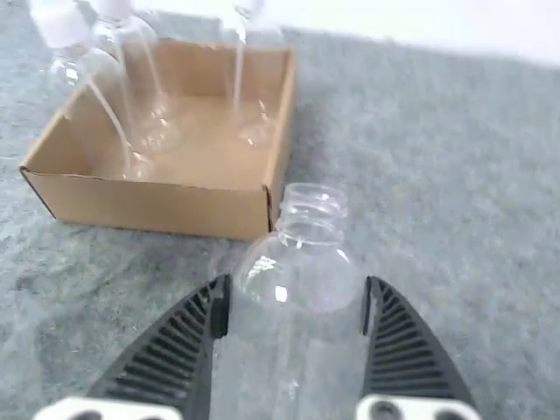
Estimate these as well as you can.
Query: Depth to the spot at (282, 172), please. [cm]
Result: 28.4 cm
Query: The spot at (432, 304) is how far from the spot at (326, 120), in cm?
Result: 18.2 cm
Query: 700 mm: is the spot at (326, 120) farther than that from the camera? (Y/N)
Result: N
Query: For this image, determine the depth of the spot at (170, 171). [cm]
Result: 31.1 cm
